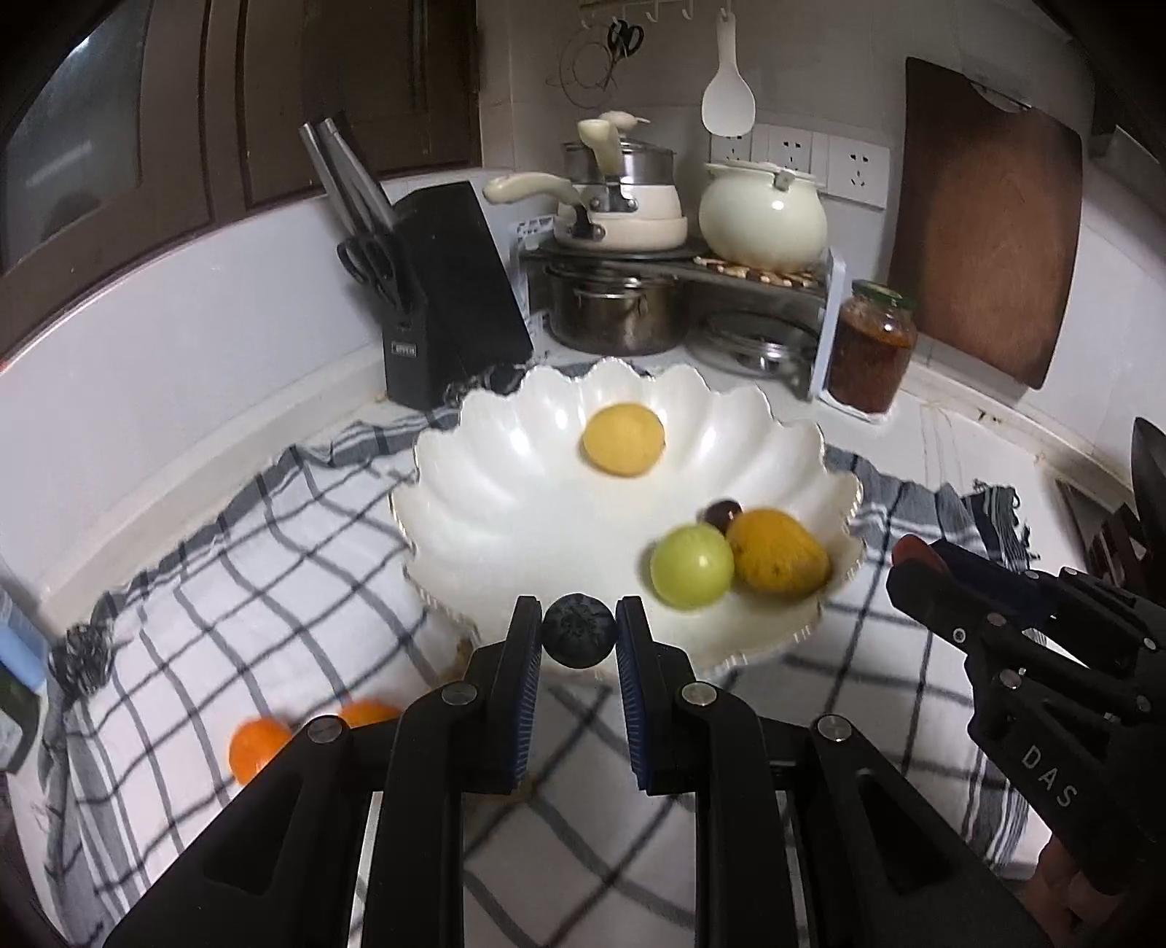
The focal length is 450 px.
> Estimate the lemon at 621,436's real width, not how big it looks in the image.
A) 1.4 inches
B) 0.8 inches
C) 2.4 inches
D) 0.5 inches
C) 2.4 inches
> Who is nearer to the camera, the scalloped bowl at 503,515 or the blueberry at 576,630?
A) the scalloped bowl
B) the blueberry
B) the blueberry
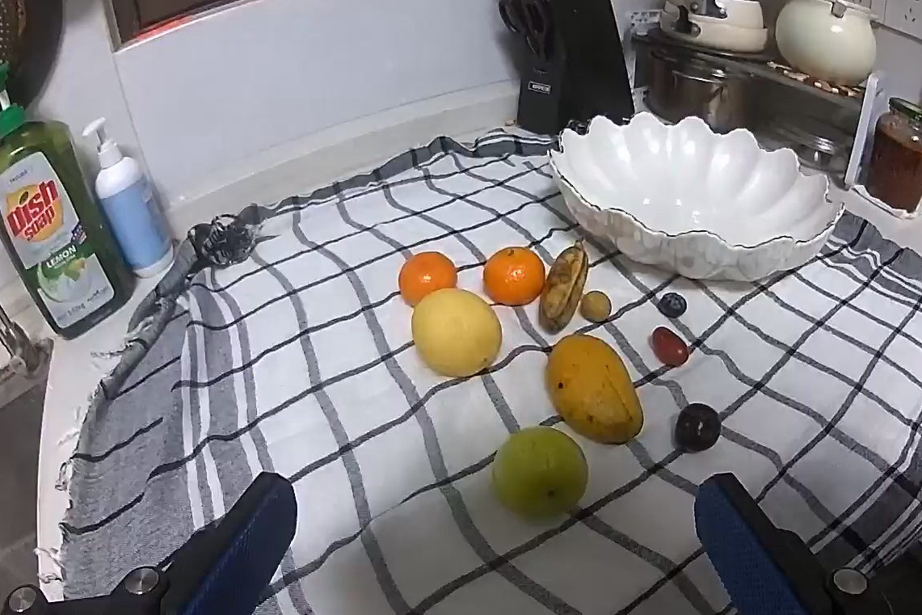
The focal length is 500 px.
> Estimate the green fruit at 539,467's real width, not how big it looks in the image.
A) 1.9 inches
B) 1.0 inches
A) 1.9 inches
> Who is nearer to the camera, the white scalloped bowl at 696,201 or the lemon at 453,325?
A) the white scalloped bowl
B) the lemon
B) the lemon
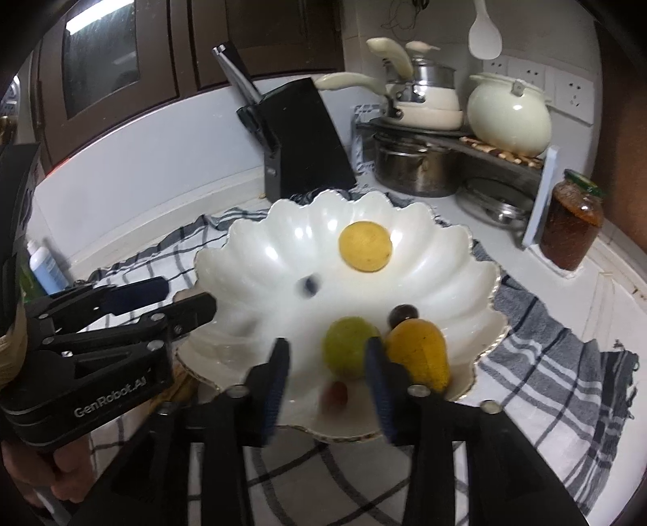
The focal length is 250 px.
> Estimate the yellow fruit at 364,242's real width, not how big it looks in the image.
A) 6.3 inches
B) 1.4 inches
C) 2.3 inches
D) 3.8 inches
C) 2.3 inches
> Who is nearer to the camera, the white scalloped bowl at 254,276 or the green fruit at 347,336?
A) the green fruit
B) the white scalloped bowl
A) the green fruit
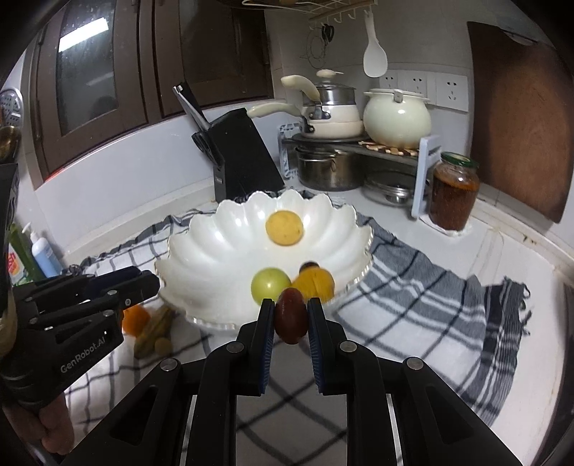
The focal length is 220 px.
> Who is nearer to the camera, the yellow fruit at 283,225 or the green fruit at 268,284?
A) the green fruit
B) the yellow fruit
A) the green fruit
